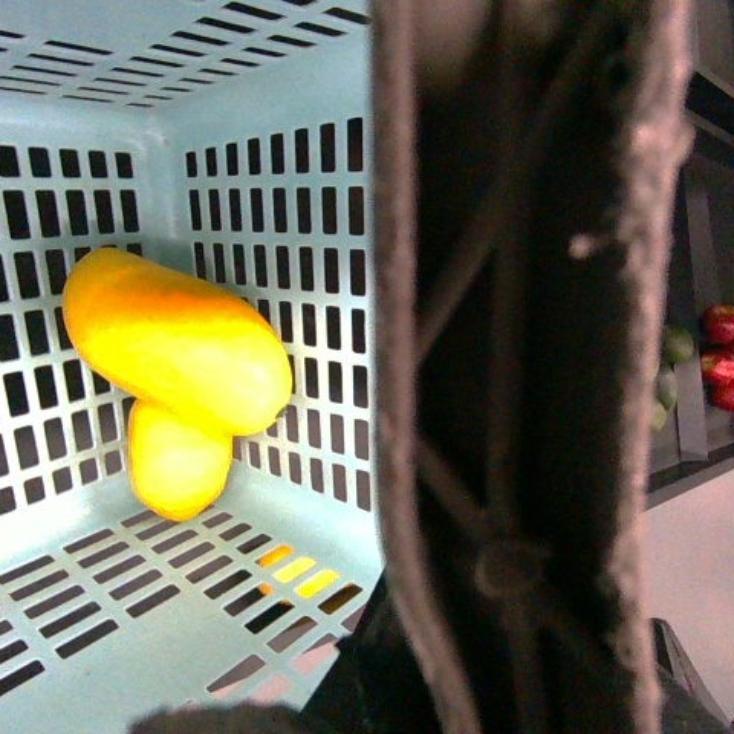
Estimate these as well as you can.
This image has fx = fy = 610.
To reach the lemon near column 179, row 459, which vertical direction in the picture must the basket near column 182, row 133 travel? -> down
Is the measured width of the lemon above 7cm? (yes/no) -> No
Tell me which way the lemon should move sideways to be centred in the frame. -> right
